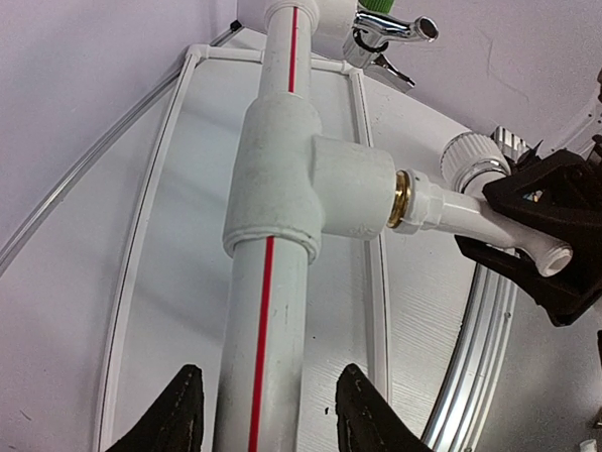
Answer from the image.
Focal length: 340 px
The horizontal and vertical correction to target the chrome faucet near column 375, row 30 is 72 millimetres to the right and 105 millimetres up.
The forward offset of the chrome faucet near column 375, row 30 from the gripper's fingertips along the approach axis is 190 millimetres.
